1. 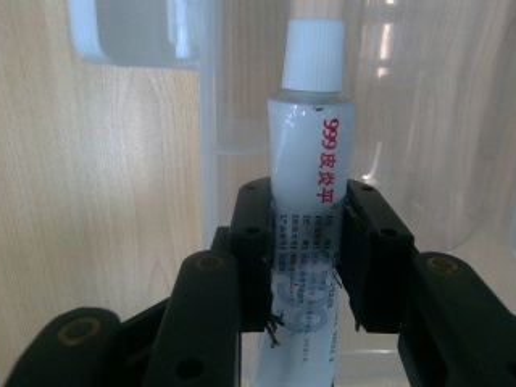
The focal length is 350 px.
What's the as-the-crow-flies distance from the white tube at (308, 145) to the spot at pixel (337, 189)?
0.5 inches.

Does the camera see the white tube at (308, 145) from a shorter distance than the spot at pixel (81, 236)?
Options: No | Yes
Yes

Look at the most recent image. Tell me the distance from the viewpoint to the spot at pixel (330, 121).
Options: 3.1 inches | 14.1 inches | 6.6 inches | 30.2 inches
3.1 inches

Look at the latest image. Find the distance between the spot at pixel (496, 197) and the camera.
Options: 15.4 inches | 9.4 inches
9.4 inches

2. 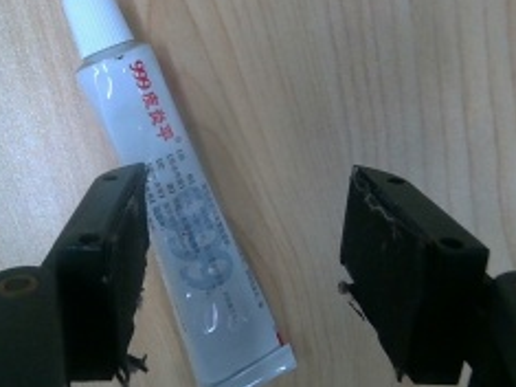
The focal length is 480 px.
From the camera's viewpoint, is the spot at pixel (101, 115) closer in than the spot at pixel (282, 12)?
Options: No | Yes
Yes

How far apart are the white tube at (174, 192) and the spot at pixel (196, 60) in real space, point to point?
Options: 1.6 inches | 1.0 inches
1.6 inches

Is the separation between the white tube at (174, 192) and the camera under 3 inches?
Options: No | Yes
No

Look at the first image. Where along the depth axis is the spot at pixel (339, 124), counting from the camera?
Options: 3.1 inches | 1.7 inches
3.1 inches

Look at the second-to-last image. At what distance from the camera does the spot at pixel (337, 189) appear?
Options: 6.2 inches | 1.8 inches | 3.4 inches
3.4 inches

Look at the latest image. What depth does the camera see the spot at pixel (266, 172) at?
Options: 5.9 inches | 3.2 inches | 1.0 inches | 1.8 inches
5.9 inches

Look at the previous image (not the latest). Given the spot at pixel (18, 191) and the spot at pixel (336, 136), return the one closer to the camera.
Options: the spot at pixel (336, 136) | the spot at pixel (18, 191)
the spot at pixel (336, 136)

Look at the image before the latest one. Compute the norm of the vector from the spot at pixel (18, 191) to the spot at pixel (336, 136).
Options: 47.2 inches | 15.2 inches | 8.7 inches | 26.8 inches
8.7 inches

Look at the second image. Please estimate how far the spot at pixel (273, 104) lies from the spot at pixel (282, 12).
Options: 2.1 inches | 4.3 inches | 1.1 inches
1.1 inches

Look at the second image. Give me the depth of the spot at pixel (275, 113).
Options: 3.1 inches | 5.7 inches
5.7 inches

